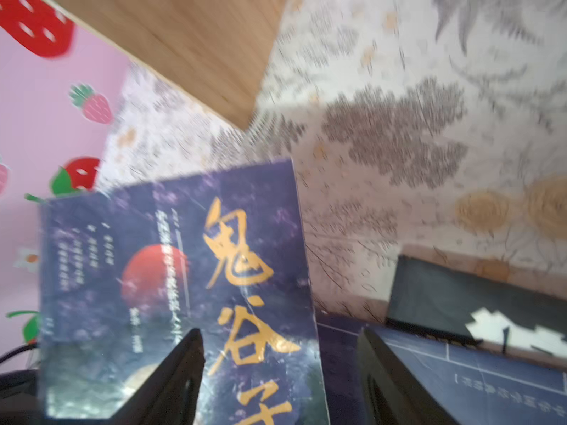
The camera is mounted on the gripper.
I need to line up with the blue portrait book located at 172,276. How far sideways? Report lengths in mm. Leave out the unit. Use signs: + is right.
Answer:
-59
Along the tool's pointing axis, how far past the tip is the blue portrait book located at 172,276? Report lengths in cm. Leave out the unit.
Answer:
4
